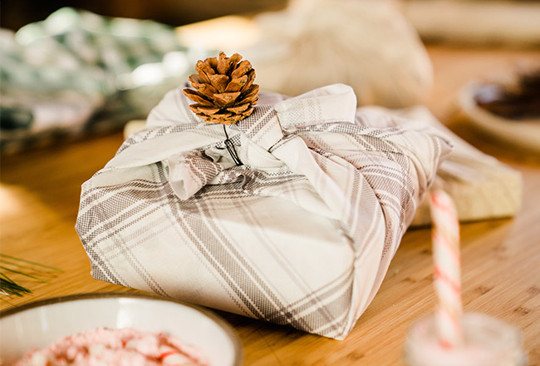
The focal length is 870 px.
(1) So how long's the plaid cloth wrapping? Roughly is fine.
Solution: Around 22 centimetres long.
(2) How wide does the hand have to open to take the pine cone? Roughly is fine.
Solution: That'd be about 4 centimetres.
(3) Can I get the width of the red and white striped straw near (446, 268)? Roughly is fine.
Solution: Around 1 centimetre, I'd say.
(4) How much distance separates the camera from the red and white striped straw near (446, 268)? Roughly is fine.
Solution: Somewhere near 39 centimetres.
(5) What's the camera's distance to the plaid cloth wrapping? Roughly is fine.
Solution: It's roughly 52 centimetres from the lens.
